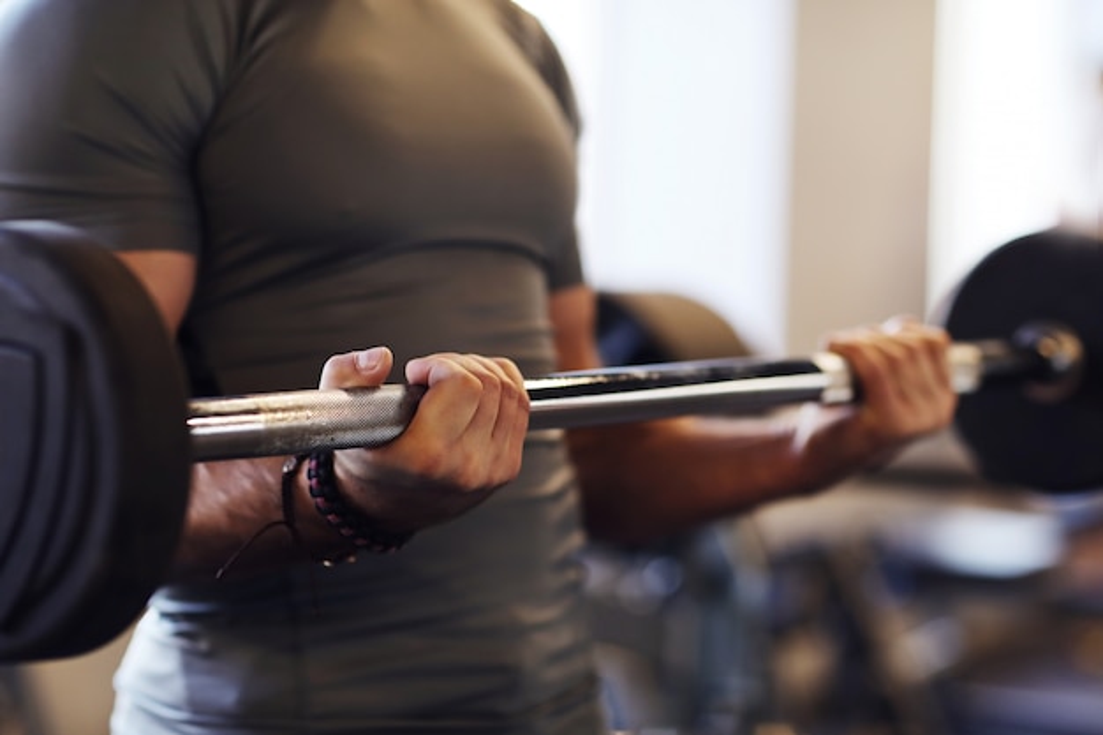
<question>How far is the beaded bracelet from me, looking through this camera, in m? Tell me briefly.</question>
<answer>I'd estimate 1.21 m.</answer>
